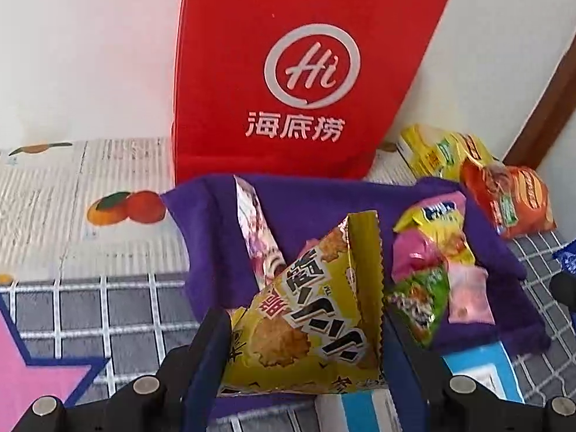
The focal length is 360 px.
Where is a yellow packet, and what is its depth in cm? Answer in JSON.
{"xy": [310, 321], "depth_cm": 10.3}
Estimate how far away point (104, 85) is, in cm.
34.0
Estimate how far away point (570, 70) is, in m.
0.51
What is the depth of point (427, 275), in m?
0.29
